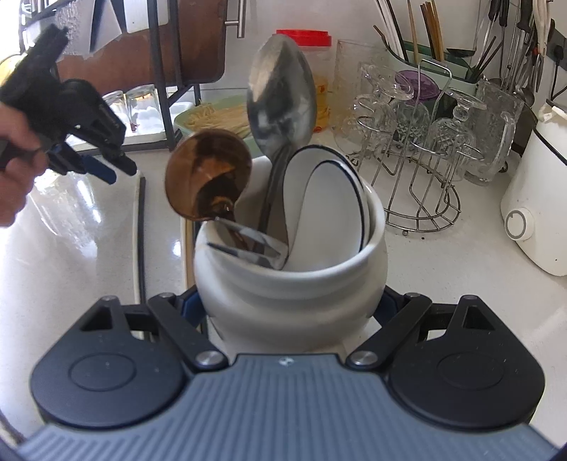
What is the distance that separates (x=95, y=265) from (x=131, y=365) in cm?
22.4

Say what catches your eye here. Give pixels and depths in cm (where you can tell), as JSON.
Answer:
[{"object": "brown wooden spoon", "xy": [207, 177], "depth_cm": 7.1}, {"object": "black chopstick", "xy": [142, 234], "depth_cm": 24.0}, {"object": "white ceramic utensil jar", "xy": [284, 284], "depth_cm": 6.9}, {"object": "white cooker", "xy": [535, 206]}, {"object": "steel spoon", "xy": [282, 103], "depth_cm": 8.7}, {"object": "red-lidded jar", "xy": [312, 64]}]

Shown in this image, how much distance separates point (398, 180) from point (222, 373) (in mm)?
321

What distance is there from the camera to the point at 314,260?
0.279 feet

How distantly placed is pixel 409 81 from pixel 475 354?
286mm

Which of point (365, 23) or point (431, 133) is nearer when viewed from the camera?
point (431, 133)

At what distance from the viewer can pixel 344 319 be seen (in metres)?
0.08

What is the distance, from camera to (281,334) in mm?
74

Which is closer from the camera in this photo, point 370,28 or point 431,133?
point 431,133

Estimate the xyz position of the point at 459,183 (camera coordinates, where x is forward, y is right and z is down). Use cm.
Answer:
(32.6, 25.9, -5.2)

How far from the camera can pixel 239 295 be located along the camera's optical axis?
7.5 cm

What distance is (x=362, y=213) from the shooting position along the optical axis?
8.2 centimetres

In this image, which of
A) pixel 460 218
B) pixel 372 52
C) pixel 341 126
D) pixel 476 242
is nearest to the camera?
pixel 476 242

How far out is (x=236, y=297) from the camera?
75 millimetres

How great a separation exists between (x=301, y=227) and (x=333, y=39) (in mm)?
430

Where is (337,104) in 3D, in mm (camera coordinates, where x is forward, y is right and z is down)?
(391, 84, -186)

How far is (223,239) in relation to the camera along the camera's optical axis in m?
0.08

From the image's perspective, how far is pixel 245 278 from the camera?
71 millimetres
